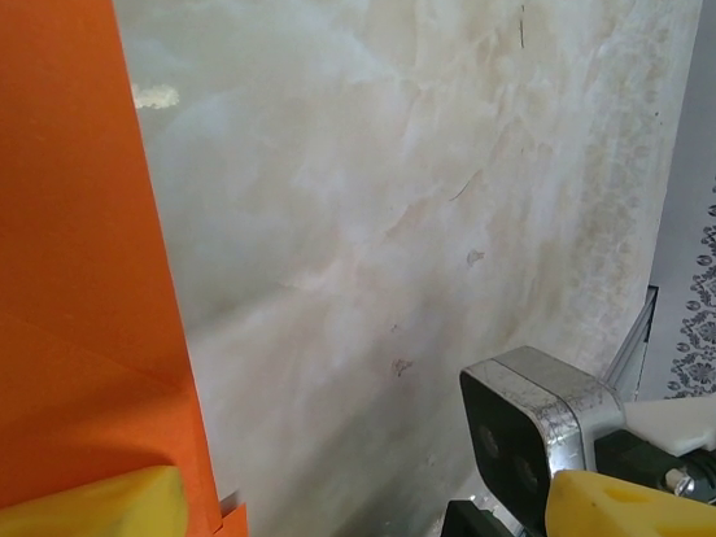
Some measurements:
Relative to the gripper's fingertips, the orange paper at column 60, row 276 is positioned four centimetres to the left, four centimetres up and zero centimetres back.
